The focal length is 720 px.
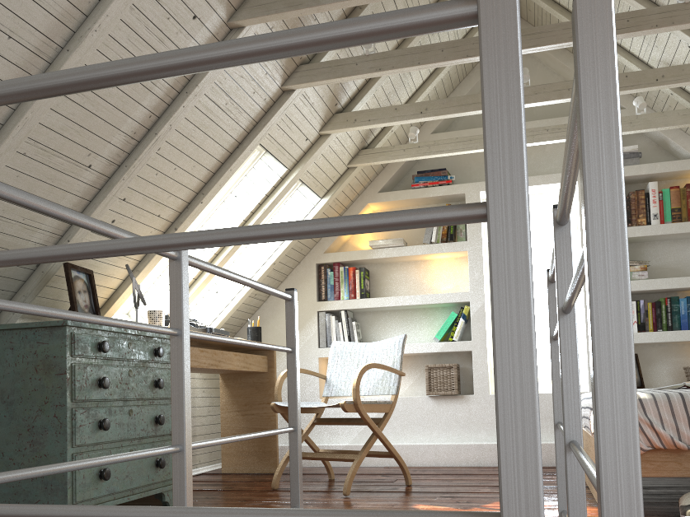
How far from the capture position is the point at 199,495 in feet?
11.4

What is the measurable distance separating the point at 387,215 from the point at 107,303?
3.12m

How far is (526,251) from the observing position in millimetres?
574

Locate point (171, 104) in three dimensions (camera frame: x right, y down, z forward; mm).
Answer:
(-671, -592, 2880)

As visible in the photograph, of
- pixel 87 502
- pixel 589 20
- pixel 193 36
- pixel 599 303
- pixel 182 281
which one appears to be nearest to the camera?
pixel 599 303

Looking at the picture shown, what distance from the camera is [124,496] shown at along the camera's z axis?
268 cm

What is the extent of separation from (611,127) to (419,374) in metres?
4.40

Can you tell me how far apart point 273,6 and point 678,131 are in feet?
9.60

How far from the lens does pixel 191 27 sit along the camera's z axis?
2.69 m

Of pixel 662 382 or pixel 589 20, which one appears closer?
pixel 589 20

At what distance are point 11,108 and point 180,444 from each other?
1372 millimetres

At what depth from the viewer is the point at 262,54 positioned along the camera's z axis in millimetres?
672

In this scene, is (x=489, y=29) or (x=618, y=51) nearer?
(x=489, y=29)

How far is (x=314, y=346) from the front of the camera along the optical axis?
16.2ft

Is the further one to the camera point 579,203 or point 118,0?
point 579,203

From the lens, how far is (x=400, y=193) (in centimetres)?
498

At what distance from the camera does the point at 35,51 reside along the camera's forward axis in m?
2.24

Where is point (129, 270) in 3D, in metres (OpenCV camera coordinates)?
(-0.93, 0.05, 3.11)

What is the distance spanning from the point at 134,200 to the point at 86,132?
53 cm

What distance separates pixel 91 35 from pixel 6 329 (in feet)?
3.42

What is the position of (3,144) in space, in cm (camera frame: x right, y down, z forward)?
(-108, -36, 232)

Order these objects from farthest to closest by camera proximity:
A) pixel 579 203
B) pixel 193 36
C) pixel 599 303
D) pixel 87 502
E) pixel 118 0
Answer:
pixel 579 203 → pixel 193 36 → pixel 87 502 → pixel 118 0 → pixel 599 303

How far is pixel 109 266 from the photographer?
10.9 ft
